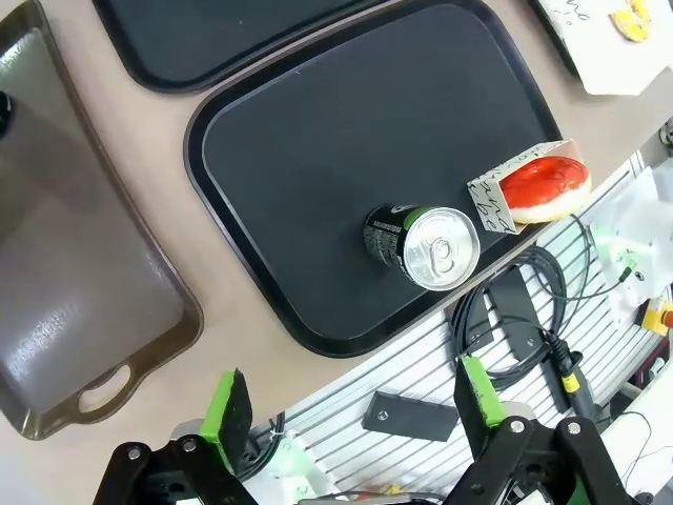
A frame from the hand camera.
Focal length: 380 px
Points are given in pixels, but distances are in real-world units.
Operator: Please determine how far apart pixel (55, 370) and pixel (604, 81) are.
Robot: Approximately 66.6 centimetres
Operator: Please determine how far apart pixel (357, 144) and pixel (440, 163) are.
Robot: Approximately 8.1 centimetres
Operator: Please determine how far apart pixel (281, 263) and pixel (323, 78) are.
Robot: Approximately 16.7 centimetres
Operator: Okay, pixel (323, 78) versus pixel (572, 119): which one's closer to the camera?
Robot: Pixel (323, 78)
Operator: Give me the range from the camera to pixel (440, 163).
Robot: Approximately 34.0 centimetres
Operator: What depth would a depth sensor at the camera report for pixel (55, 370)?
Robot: Approximately 30.3 centimetres
